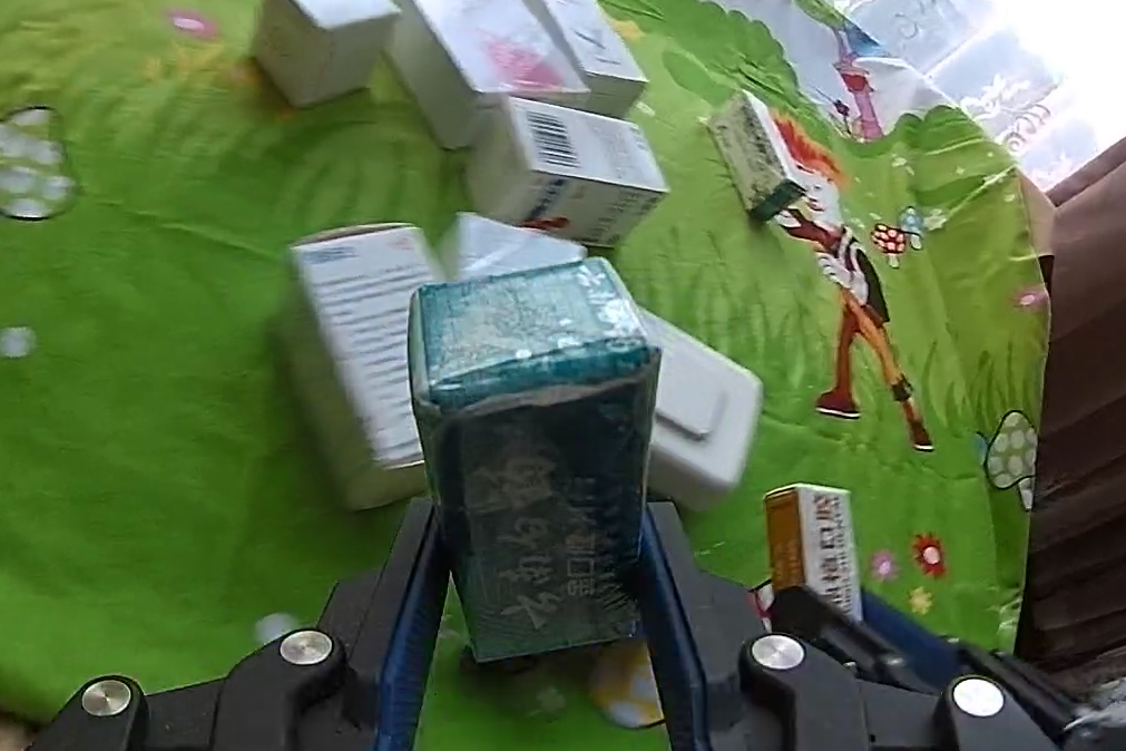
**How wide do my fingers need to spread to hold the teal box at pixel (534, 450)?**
3.0 centimeters

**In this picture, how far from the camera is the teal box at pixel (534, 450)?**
8.7 centimeters

